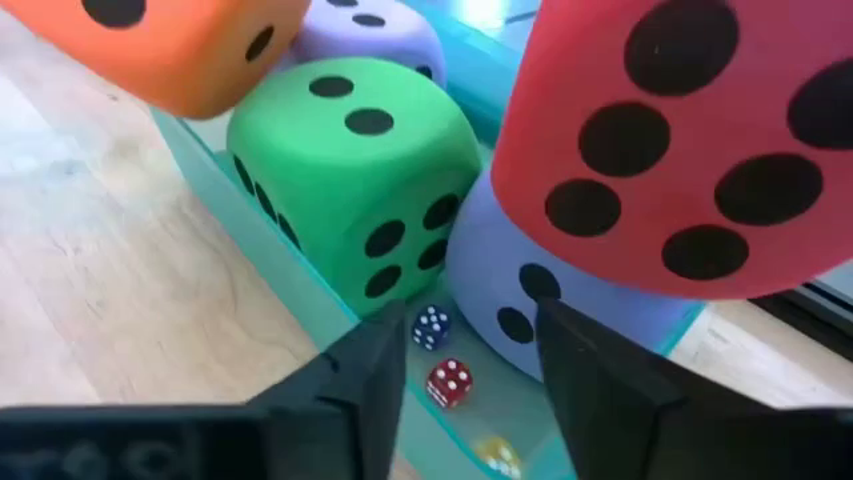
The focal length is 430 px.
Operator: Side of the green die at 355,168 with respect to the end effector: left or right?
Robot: Left
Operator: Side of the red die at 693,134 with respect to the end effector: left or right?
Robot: Right
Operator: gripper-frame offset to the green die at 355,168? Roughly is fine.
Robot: Left: 3 cm, up: 3 cm, forward: 4 cm
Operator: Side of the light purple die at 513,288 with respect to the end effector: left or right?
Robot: Right
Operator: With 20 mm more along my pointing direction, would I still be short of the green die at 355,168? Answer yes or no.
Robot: Yes
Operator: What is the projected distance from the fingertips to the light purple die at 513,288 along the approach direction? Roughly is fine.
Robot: 4 cm
